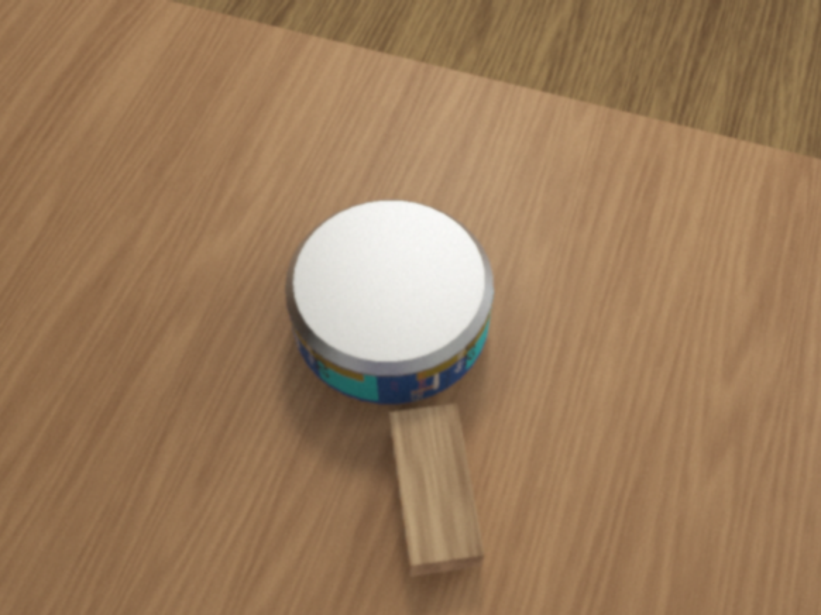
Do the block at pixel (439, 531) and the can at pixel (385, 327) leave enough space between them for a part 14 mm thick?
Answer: Nope
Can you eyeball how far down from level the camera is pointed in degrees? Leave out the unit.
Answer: 59
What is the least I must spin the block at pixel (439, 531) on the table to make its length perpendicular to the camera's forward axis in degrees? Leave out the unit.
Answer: 82
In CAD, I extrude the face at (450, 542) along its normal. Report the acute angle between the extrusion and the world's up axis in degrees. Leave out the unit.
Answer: 0
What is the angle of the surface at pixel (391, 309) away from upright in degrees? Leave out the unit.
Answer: 90
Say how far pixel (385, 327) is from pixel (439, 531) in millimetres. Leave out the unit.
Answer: 80
